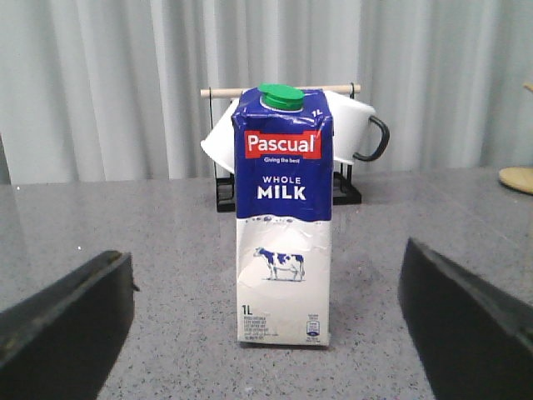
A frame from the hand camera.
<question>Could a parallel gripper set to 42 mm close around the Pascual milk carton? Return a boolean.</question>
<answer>False</answer>
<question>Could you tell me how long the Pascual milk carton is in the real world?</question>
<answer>204 mm.</answer>
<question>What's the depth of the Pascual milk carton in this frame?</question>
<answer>303 mm.</answer>
